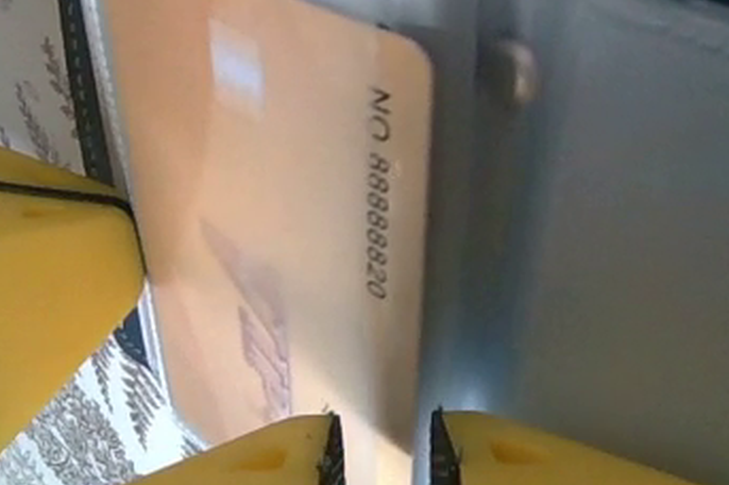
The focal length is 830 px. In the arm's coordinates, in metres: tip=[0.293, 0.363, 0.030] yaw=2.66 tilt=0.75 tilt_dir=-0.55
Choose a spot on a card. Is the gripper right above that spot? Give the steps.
Card: at (275, 113)
Where the gripper would land: (405, 436)
Gap right in the picture ≈ -0.017 m
Gap up in the picture ≈ 0.036 m
Picture right, in the arm's axes = (cos(yaw), sin(yaw)) = (cos(2.66), sin(2.66)) = (-0.886, 0.463)
Picture up, in the arm's axes = (-sin(yaw), cos(yaw)) = (-0.463, -0.886)
Move = gap right * picture right + gap up * picture up = -0.017 * (-0.886, 0.463) + 0.036 * (-0.463, -0.886) = (-0.002, -0.040) m
Target = tip + move = (0.293, 0.363) + (-0.002, -0.040) = (0.291, 0.323) m
Length of the move = sqrt((-0.002)^2 + (-0.040)^2) = 0.040 m
Lined up (within 0.02 m)? 0.040 >= 0.02, so no
